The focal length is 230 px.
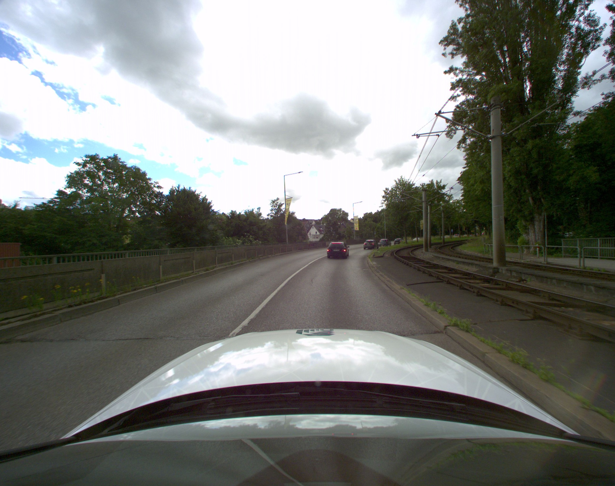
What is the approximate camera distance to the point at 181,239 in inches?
1005

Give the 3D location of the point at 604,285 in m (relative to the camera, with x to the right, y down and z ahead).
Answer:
(6.70, 1.00, 5.27)

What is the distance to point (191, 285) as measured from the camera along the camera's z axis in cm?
813

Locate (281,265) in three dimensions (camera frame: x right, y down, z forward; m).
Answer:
(-1.97, 1.49, 14.67)

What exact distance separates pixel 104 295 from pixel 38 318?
1.50 metres

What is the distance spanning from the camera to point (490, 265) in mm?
9497

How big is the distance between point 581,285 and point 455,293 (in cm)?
325

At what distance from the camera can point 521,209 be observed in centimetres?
1939

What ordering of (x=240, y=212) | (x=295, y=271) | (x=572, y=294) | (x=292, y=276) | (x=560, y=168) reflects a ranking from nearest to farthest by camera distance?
(x=572, y=294) < (x=292, y=276) < (x=295, y=271) < (x=560, y=168) < (x=240, y=212)

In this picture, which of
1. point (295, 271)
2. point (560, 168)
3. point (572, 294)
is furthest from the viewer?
point (560, 168)

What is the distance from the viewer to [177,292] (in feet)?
23.4

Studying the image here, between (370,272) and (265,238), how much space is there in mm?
24726

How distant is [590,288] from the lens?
5588 mm

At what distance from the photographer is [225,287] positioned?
302 inches

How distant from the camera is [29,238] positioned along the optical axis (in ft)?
67.0

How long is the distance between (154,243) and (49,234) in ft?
25.6

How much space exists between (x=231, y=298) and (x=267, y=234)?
29299 millimetres

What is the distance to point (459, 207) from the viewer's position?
67.8 metres

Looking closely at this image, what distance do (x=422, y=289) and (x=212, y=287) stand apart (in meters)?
6.55

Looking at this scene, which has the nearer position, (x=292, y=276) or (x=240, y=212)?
(x=292, y=276)

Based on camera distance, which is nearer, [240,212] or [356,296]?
[356,296]

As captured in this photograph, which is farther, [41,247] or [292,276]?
[41,247]

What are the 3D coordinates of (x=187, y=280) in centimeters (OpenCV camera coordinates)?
(-471, 145, 869)
